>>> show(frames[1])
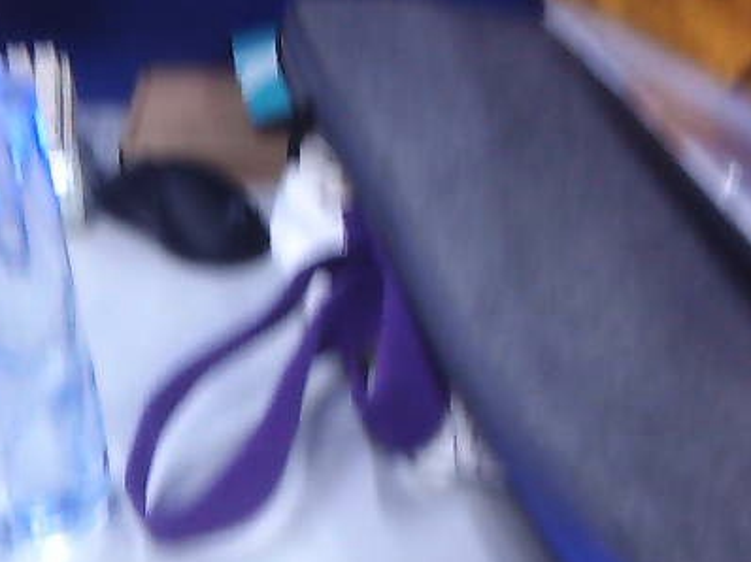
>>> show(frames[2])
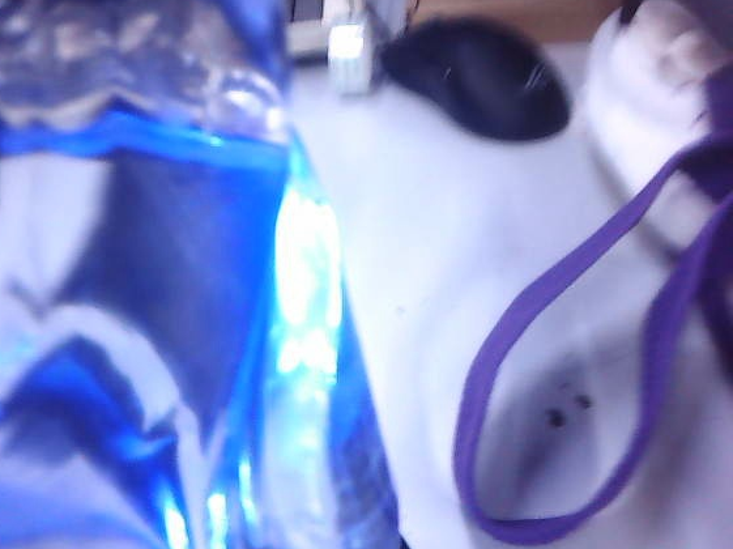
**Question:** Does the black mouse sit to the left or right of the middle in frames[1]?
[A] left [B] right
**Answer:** A

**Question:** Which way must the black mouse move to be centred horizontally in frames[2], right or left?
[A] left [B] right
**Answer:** A

